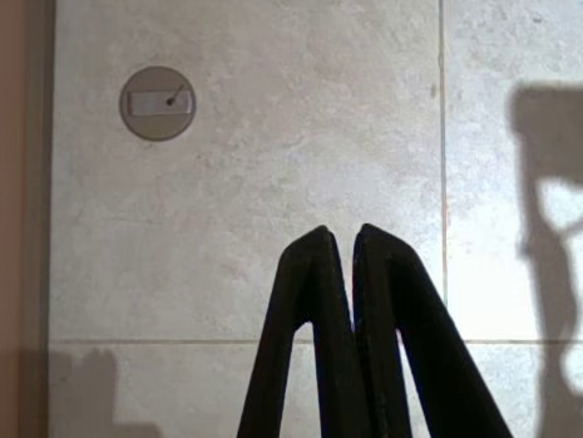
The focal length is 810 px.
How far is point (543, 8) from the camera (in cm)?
63.7
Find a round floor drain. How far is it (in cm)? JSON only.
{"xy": [157, 92], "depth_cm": 63.0}
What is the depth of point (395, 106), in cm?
63.1
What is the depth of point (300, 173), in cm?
62.8
